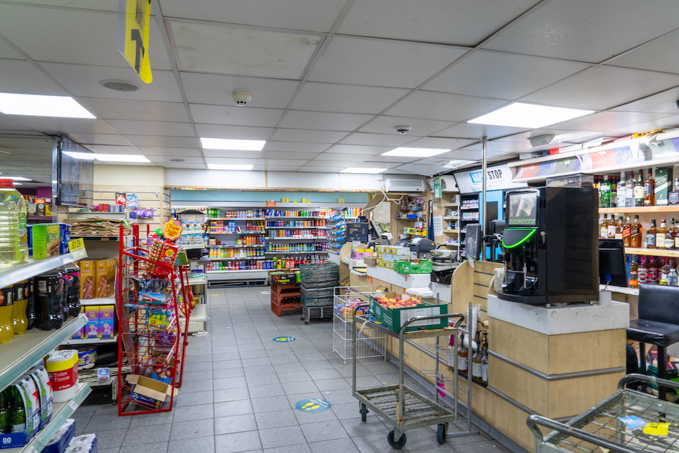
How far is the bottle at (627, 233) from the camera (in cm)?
414.0
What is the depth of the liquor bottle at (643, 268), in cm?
406.0
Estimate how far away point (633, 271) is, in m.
3.781
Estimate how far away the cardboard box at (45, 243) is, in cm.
219.8
